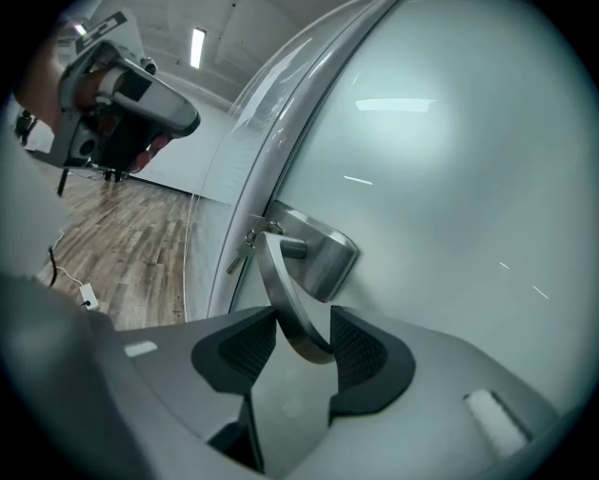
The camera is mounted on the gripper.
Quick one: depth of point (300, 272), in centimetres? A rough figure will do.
14
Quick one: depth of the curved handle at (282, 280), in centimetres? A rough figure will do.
10
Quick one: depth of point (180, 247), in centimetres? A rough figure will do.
191
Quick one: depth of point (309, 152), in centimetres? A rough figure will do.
19
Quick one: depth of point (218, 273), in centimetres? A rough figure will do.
26
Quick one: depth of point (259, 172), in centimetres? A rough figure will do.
21
